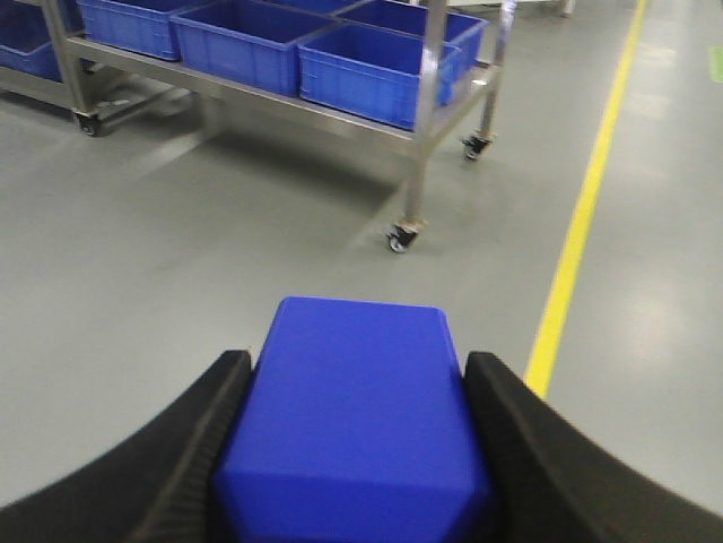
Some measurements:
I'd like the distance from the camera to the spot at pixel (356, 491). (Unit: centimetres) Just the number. 9.2
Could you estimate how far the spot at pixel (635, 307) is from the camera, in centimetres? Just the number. 167.5
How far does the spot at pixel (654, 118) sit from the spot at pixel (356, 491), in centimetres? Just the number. 313.2
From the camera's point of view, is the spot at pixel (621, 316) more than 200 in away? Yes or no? no
